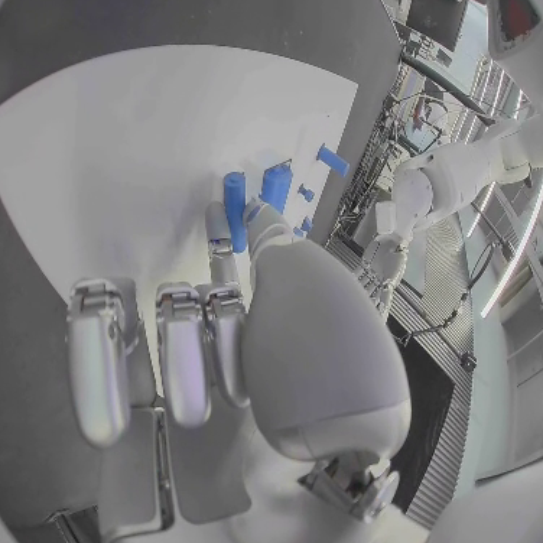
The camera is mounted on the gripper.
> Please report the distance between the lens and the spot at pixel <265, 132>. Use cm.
14.1cm
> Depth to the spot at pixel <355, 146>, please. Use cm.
44.5cm
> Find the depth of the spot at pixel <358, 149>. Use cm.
49.0cm
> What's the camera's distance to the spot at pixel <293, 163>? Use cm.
20.5cm
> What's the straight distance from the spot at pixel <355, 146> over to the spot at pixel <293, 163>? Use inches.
13.9in
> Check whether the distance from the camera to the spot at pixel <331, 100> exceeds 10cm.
yes
